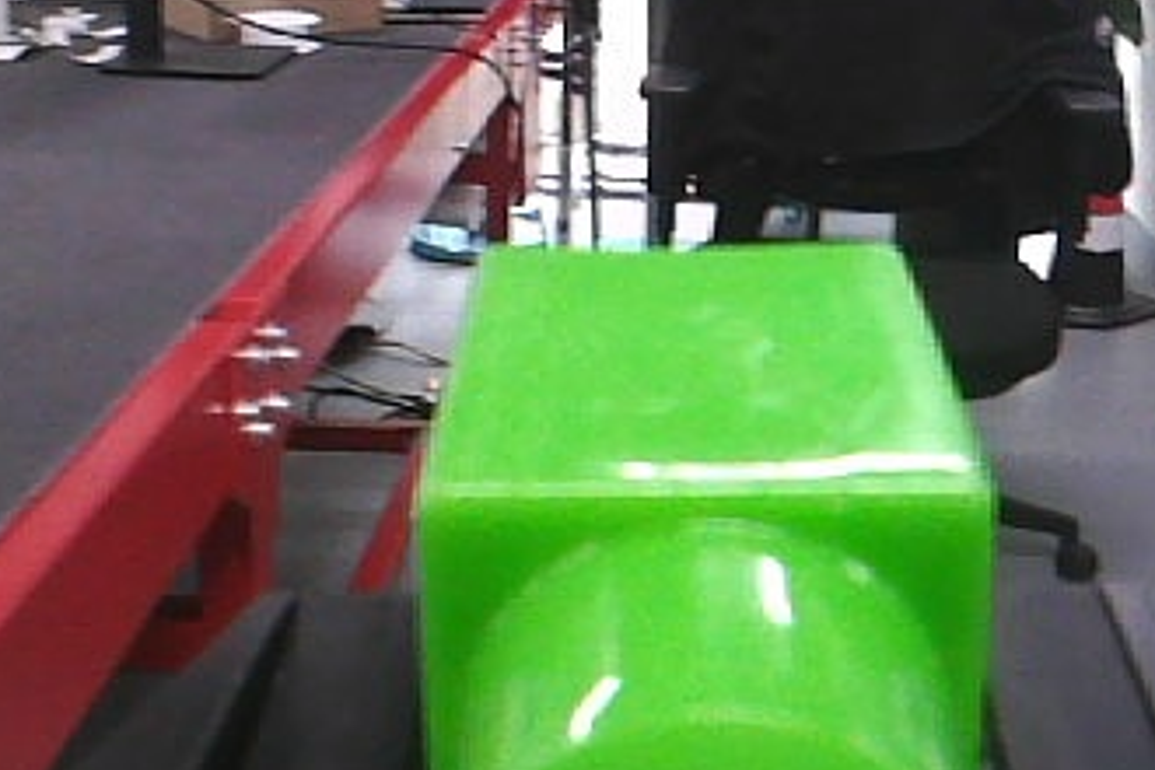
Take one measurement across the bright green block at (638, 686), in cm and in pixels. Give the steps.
Actual span ≈ 2.9 cm
Edges: (422, 688), (993, 683)
Apparent span = sqrt((993 - 422)^2 + (688 - 683)^2) = 571 px
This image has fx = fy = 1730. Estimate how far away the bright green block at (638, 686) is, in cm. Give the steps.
Depth = focal length * actual span / apparent span = 1730 * 2.9 / 571 = 8.8 cm
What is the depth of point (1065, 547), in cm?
229.9
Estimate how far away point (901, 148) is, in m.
2.282
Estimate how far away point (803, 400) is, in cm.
9.4
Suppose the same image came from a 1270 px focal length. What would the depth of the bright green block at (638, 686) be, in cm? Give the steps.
Depth = focal length * actual span / apparent span = 1270 * 2.9 / 571 = 6.5 cm
